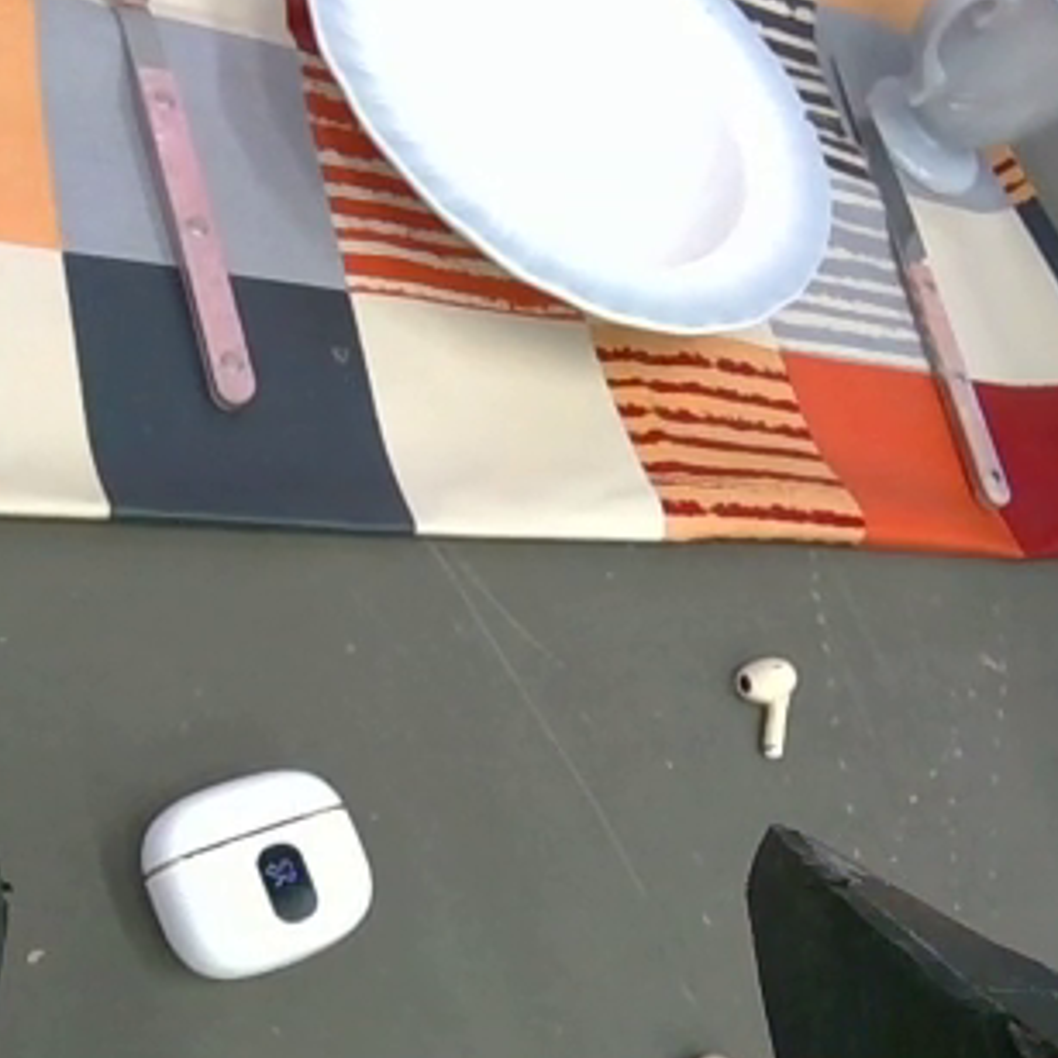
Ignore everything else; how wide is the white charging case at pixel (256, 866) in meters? Approximately 0.052 m.
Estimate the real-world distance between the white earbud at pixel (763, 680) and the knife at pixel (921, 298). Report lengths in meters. 0.234 m
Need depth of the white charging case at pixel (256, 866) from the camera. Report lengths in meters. The depth is 0.311 m.
